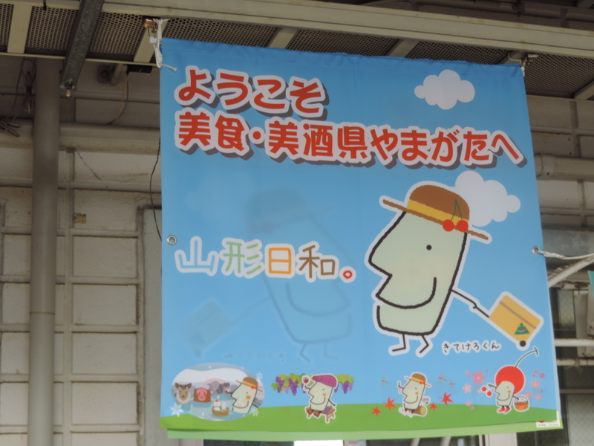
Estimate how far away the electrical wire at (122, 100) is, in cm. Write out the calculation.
Endpoints: (128, 73), (107, 124)
Actual size ~ 25.0 cm
Apparent size = sqrt((128 - 107)**2 + (124 - 73)**2) = 55 px
Focal length ~ 1200 px
Depth = focal length * actual size / apparent size = 1200 * 25.0 / 55 = 545.5 cm
